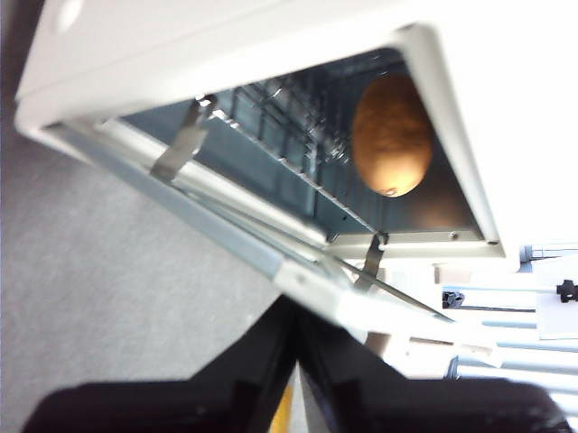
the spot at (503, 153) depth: 0.172 metres.
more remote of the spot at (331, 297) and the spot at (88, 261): The spot at (88, 261).
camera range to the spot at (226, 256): 0.345 metres.
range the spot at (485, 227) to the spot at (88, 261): 0.250 metres.
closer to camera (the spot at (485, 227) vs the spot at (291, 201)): The spot at (485, 227).
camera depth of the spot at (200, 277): 0.316 metres.
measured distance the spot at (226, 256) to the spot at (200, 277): 0.035 metres.
